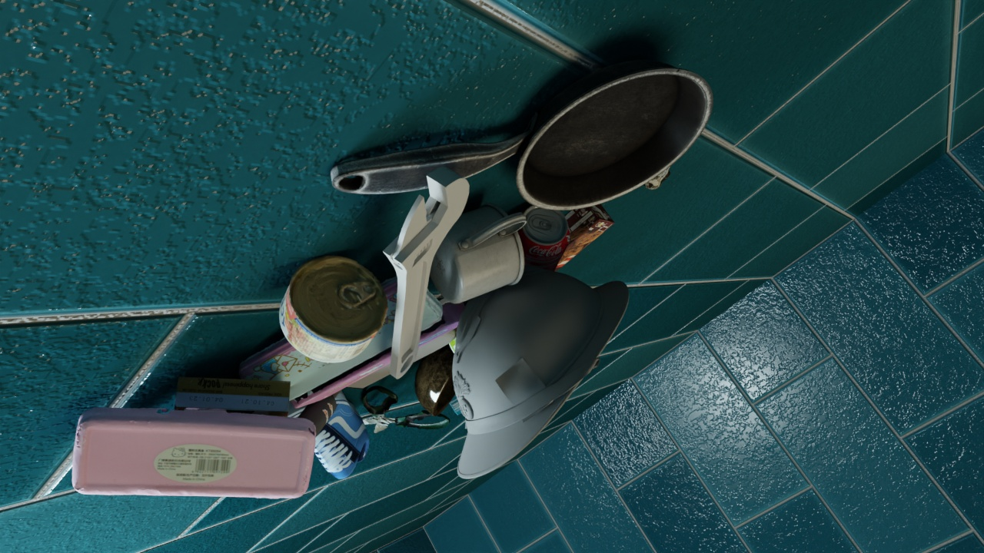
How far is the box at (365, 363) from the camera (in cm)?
73.3
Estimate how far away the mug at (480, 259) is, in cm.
66.7
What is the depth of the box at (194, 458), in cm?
66.4
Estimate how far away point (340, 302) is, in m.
0.590
